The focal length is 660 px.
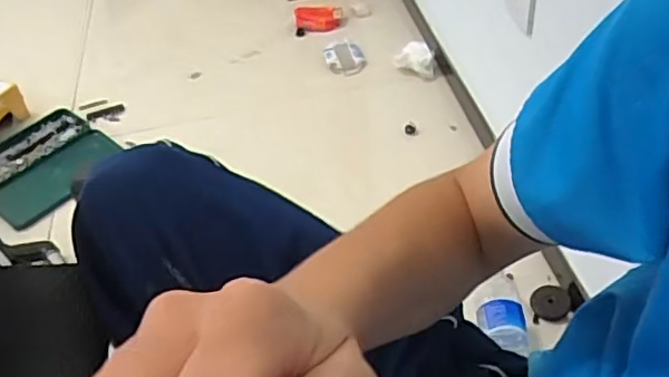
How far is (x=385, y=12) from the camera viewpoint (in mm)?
1564

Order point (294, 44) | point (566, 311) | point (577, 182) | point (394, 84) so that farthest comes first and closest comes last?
point (294, 44), point (394, 84), point (566, 311), point (577, 182)

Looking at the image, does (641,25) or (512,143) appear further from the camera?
(512,143)

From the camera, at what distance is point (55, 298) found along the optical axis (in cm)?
47.6

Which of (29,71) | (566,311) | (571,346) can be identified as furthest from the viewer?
(29,71)

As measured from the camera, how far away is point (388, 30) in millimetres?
1543

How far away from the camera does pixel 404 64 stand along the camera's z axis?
1.343 m

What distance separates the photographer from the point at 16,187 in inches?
47.47

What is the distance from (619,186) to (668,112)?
4.3cm

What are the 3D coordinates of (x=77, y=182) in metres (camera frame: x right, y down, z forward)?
(-0.428, -0.010, 1.091)

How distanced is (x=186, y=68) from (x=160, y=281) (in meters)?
1.084

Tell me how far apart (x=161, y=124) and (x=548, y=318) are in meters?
0.879

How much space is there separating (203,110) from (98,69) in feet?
0.851

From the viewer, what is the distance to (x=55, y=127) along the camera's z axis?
1342mm

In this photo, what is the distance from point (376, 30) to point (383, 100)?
1.014ft

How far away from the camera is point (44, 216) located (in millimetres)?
1190

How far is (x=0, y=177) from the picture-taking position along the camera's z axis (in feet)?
4.077

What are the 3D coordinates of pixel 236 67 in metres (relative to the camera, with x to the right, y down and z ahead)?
(-0.217, -0.269, 1.456)

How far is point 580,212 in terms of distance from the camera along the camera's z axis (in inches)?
12.66

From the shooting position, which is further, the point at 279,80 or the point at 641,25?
the point at 279,80

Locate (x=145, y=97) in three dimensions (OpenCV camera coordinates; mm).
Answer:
(-407, -196, 1412)

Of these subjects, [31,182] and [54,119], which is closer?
[31,182]
